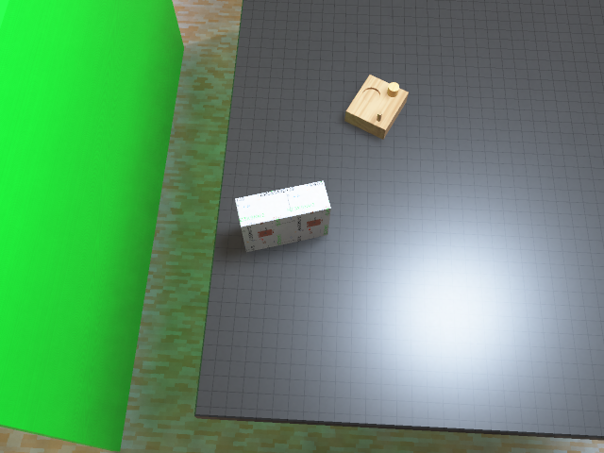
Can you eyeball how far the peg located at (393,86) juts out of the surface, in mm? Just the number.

14

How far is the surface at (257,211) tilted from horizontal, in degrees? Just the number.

0

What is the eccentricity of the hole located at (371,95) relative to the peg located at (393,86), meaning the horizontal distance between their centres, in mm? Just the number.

31

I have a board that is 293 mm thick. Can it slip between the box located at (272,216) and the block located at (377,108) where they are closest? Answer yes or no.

no

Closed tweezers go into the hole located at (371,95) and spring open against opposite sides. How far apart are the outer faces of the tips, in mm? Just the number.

26

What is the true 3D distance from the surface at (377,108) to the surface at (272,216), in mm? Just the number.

250

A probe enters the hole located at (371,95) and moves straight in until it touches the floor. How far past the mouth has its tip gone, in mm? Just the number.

4

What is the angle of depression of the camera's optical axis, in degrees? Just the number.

67

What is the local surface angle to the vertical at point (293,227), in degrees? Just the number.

0

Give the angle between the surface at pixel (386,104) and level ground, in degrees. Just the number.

0

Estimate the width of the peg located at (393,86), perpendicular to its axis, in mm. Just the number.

15

